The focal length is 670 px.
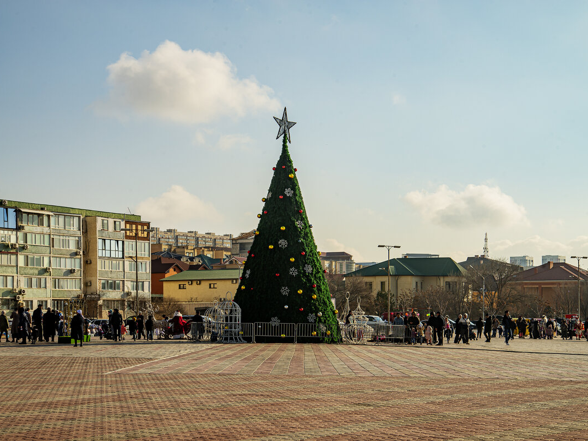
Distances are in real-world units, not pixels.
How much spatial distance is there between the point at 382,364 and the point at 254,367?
3509mm

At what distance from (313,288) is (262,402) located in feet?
53.7

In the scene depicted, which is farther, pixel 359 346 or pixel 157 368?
pixel 359 346

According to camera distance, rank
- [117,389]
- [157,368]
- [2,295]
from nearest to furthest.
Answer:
[117,389], [157,368], [2,295]

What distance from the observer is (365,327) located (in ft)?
96.8

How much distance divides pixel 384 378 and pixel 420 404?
369cm

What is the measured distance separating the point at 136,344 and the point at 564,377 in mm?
16656

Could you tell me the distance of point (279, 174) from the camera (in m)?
28.5

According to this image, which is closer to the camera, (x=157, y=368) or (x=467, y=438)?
(x=467, y=438)

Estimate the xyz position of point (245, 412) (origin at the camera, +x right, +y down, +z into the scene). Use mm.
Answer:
(-690, 2724, 9500)

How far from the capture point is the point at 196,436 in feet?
25.8

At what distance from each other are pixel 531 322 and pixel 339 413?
39.0m

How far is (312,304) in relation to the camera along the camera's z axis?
2649cm

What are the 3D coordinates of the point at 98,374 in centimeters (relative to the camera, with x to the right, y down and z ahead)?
(-431, 339, 1484)

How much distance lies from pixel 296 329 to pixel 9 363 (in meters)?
11.3

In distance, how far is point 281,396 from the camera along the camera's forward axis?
11089mm

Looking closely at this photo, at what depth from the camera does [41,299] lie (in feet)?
225

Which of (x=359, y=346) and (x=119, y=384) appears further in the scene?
(x=359, y=346)

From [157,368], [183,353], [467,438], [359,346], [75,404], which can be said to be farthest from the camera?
[359,346]

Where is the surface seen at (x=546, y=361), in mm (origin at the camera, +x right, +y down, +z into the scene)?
(7491, 4190, 19749)

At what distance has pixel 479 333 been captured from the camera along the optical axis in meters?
35.6

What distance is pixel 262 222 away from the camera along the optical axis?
91.9 feet

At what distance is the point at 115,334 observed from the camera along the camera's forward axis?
29.7 m
